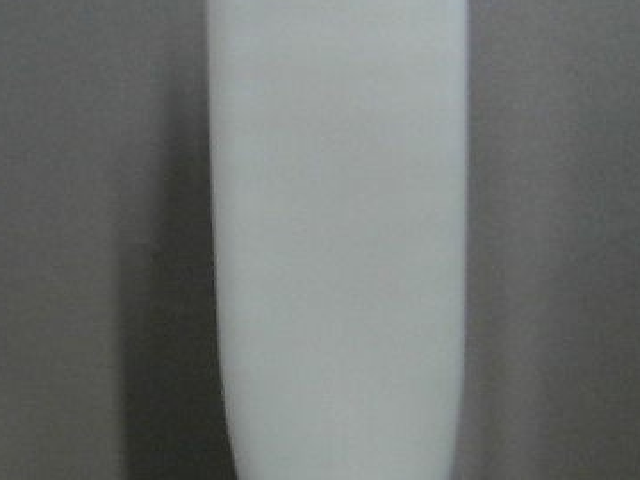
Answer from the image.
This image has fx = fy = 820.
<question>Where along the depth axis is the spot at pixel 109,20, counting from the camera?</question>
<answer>0.247 m, roughly.</answer>
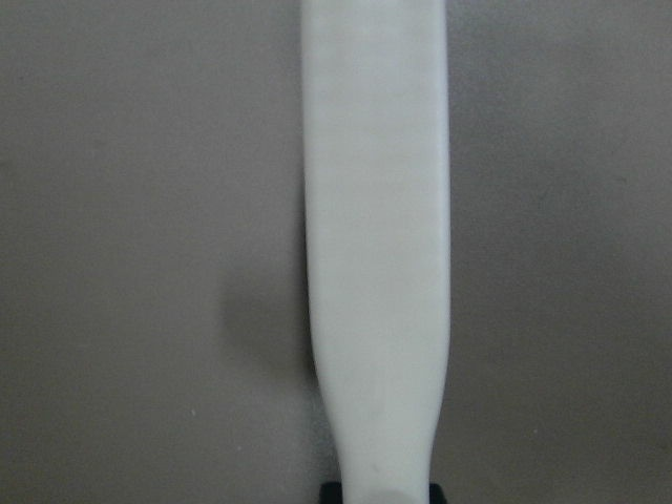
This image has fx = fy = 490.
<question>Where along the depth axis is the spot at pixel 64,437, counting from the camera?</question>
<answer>0.219 m, roughly.</answer>
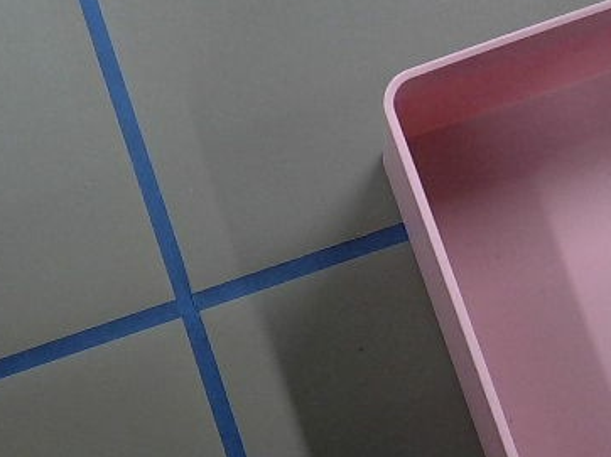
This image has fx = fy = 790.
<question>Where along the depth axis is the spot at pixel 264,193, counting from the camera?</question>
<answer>0.418 m, roughly.</answer>
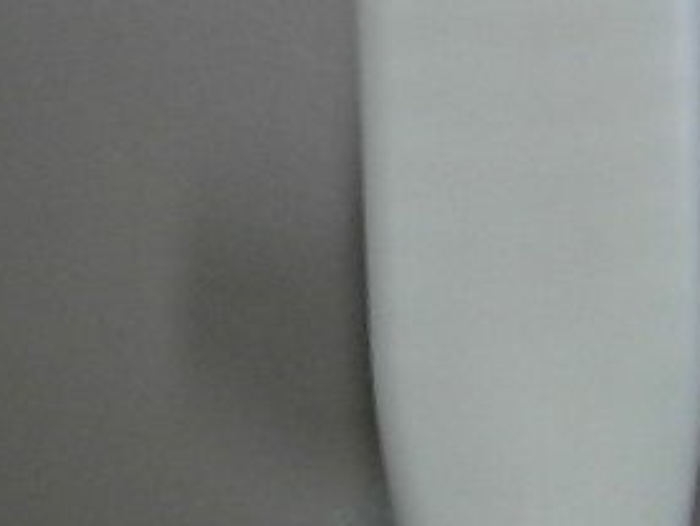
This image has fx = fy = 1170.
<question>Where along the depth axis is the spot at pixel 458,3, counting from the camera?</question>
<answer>0.139 m, roughly.</answer>
